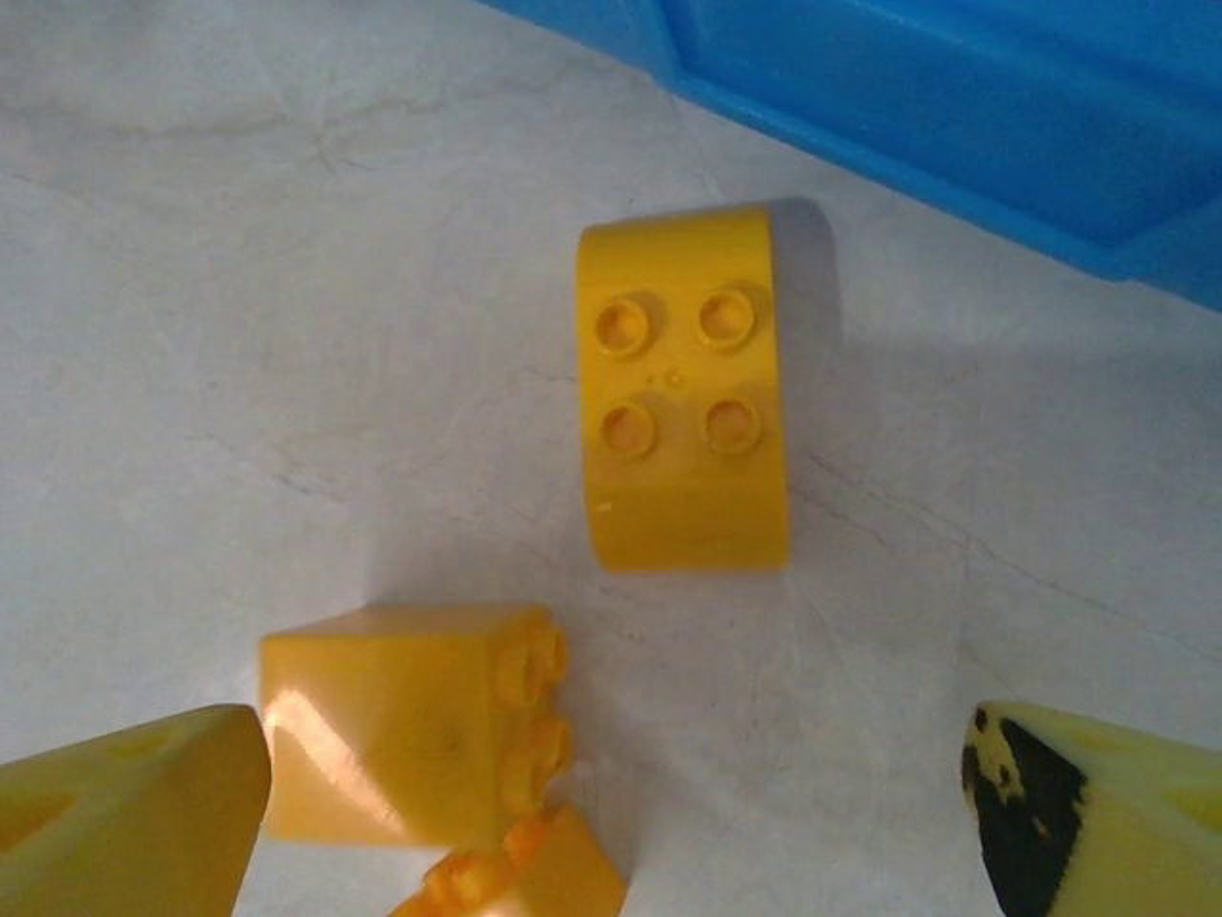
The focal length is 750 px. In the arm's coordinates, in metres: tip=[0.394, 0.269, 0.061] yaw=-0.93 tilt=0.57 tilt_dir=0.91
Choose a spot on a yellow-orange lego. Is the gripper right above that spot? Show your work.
Yellow-orange lego: pixel (554, 870)
Where the gripper would land: (654, 677)
Offset right in the picture ≈ -0.015 m
Offset up in the picture ≈ -0.028 m
Picture right, in the arm's axes = (cos(yaw), sin(yaw)) = (cos(-0.93), sin(-0.93)) = (0.598, -0.802)
Picture up, in the arm's axes = (-sin(yaw), cos(yaw)) = (0.802, 0.598)
Move = offset right × picture right + offset up × picture up = -0.015 × (0.598, -0.802) + (-0.028) × (0.802, 0.598) = (-0.031, -0.005) m
Goal = tip + move = (0.394, 0.269) + (-0.031, -0.005) = (0.363, 0.264) m
Distance to move = √((-0.031)² + (-0.005)²) = 0.031 m
Lined up (within 0.02 m)? 0.031 ≥ 0.02, so no
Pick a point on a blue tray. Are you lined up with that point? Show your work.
Blue tray: pixel (1058, 123)
Where the gripper would land: (654, 677)
Offset right in the picture ≈ 0.051 m
Offset up in the picture ≈ 0.068 m
Picture right, in the arm's axes = (cos(yaw), sin(yaw)) = (cos(-0.93), sin(-0.93)) = (0.598, -0.802)
Picture up, in the arm's axes = (-sin(yaw), cos(yaw)) = (0.802, 0.598)
Move = offset right × picture right + offset up × picture up = 0.051 × (0.598, -0.802) + 0.068 × (0.802, 0.598) = (0.085, 0.000) m
Goal = tip + move = (0.394, 0.269) + (0.085, 0.000) = (0.479, 0.269) m
Distance to move = √(0.085² + 0.000²) = 0.085 m
Lined up (within 0.02 m)? 0.085 ≥ 0.02, so no
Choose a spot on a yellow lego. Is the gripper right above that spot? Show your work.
Yellow lego: pixel (676, 304)
Where the gripper would land: (654, 677)
Offset right in the picture ≈ 0.007 m
Offset up in the picture ≈ 0.062 m
Picture right, in the arm's axes = (cos(yaw), sin(yaw)) = (cos(-0.93), sin(-0.93)) = (0.598, -0.802)
Picture up, in the arm's axes = (-sin(yaw), cos(yaw)) = (0.802, 0.598)
Move = offset right × picture right + offset up × picture up = 0.007 × (0.598, -0.802) + 0.062 × (0.802, 0.598) = (0.054, 0.031) m
Goal = tip + move = (0.394, 0.269) + (0.054, 0.031) = (0.448, 0.300) m
Distance to move = √(0.054² + 0.031²) = 0.062 m
Lined up (within 0.02 m)? 0.062 ≥ 0.02, so no
